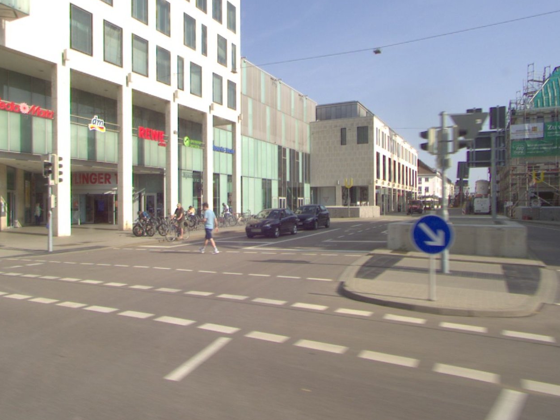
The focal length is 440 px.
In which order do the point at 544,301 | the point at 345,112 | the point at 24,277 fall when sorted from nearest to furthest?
the point at 544,301 → the point at 24,277 → the point at 345,112

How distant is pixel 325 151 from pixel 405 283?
61.1m

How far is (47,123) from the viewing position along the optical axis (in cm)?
2572

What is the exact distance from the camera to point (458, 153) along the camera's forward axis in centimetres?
1058

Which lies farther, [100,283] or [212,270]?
[212,270]

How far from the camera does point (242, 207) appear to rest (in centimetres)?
4983

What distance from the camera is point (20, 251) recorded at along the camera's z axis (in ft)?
52.4

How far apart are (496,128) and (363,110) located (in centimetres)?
5644

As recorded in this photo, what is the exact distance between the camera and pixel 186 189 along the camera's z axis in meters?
39.5

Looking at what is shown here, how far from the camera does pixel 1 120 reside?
23.0 m

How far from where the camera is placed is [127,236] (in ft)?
78.8

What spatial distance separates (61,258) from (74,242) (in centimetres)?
651

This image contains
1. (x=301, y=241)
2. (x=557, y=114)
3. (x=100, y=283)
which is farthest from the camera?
(x=557, y=114)

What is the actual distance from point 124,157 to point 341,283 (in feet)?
72.8

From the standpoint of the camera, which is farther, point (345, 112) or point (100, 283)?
point (345, 112)

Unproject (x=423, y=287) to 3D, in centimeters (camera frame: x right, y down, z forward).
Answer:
(264, 137, 860)

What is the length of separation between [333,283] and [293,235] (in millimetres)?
15081

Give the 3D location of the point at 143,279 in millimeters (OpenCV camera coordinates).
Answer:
(-2989, 1471, 9339)

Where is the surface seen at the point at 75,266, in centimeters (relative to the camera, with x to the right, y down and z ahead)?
(-567, 151, 1162)

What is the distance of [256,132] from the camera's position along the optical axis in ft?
174

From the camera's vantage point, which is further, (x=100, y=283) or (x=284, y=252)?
(x=284, y=252)

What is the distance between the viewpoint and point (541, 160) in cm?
5897

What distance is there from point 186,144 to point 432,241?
2927cm
